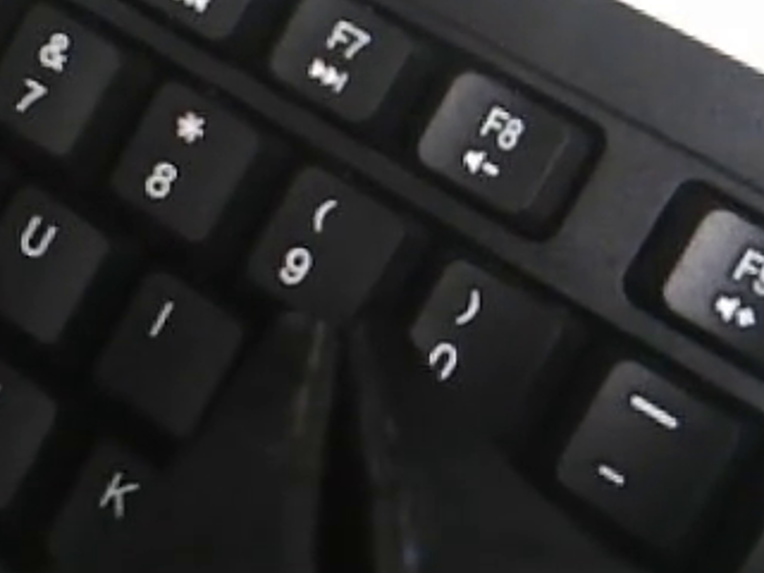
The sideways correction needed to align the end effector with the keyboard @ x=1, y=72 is 0.04 metres to the left.
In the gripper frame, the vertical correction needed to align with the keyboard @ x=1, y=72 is 0.03 metres up.
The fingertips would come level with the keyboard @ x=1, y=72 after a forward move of 0.03 metres.
